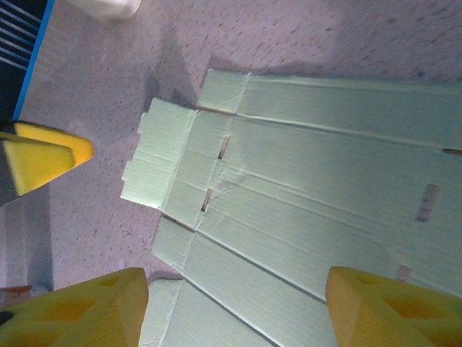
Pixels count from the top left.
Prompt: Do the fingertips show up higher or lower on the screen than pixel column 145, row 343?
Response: higher

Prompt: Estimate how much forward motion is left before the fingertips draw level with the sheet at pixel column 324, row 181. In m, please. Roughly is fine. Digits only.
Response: 0.09

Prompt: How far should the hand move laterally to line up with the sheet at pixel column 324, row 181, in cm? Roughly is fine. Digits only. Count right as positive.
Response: 6

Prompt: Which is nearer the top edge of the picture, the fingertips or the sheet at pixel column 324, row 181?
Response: the sheet at pixel column 324, row 181

